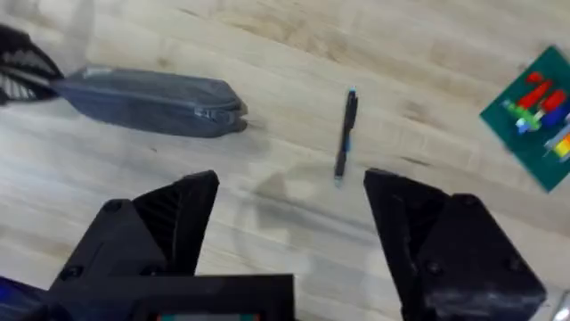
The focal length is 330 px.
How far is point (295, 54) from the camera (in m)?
0.488
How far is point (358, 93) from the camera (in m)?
0.491
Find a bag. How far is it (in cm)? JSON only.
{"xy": [147, 100], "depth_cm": 38.4}
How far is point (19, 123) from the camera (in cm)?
46.8
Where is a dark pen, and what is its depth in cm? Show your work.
Location: (346, 135)
Opposite edges: (338, 180), (354, 89)
Apparent span = √((354 - 338)² + (180 - 89)²) = 92 px
Physical span ≈ 13.8 cm
Depth = focal length · physical span / apparent span = 330 · 13.8 / 92 = 49.5 cm
